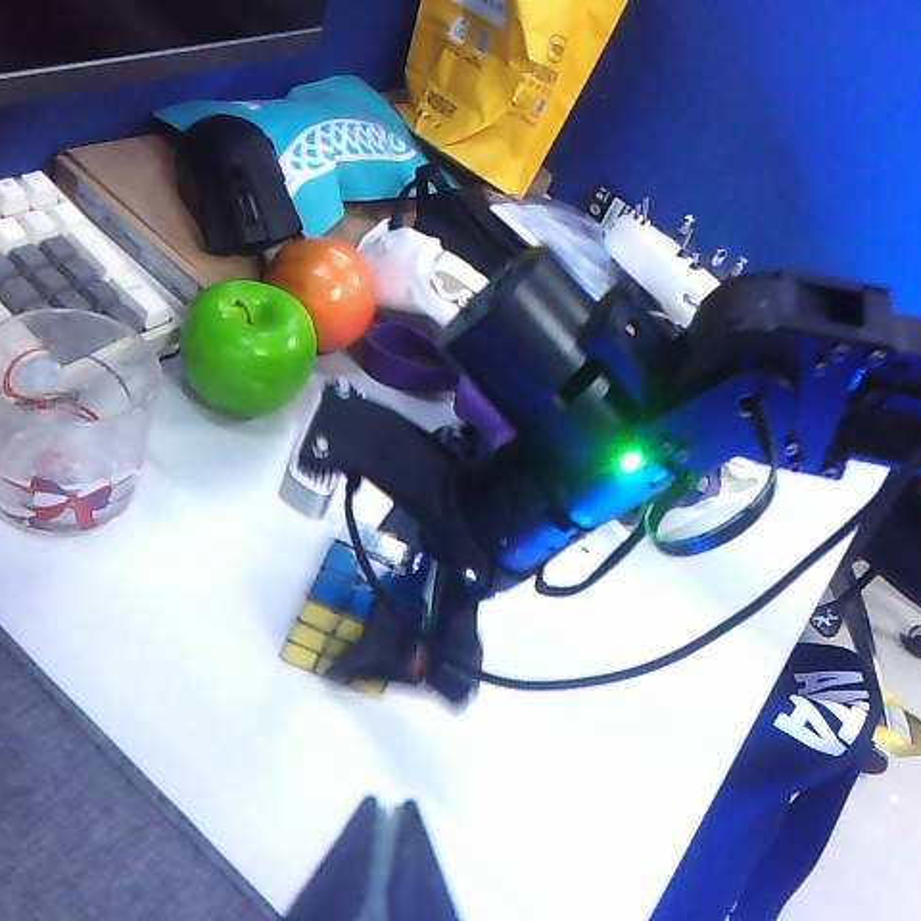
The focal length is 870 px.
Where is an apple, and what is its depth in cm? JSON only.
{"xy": [246, 334], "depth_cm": 50.3}
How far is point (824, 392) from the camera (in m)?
0.306
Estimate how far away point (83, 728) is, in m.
0.372
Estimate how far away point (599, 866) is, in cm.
43.9
